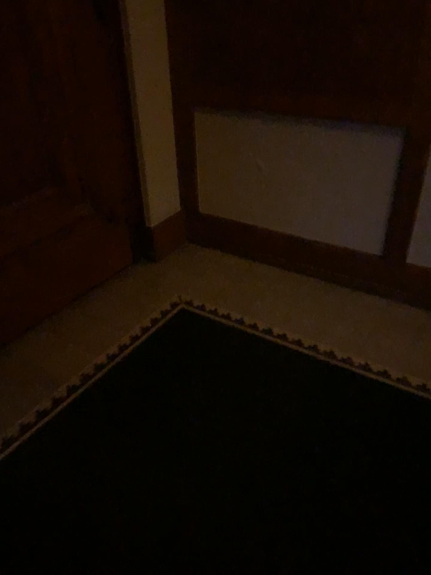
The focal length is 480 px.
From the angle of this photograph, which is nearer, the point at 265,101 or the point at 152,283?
the point at 265,101

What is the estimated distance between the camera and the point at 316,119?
2.30 m

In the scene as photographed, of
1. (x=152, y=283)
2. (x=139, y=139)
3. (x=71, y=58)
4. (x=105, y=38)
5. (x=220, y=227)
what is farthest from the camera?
(x=220, y=227)

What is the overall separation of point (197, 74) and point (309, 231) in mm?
1041

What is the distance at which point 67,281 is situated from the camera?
2.45m

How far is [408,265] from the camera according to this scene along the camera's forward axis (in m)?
2.39

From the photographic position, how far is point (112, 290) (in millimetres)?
2691

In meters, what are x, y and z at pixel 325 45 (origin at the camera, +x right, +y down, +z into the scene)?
(0.49, -1.05, 2.11)

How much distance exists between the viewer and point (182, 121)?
9.01 feet

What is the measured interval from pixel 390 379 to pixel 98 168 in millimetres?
1726

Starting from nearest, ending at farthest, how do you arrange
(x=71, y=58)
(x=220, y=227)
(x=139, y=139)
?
(x=71, y=58), (x=139, y=139), (x=220, y=227)

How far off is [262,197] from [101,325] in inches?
45.0

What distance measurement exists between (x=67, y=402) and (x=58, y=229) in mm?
845

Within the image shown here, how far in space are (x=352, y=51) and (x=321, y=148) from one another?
462 millimetres

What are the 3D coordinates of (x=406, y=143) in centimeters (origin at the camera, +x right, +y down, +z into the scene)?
(86, -62, 213)

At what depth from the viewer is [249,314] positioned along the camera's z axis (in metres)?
2.45

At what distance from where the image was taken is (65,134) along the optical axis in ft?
7.24

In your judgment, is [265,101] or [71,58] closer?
[71,58]

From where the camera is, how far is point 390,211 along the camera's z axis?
7.61ft

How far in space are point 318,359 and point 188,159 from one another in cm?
144

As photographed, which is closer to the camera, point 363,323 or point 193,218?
point 363,323

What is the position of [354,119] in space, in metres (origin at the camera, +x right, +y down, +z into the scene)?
(0.65, -0.75, 2.19)

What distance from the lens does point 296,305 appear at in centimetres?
251
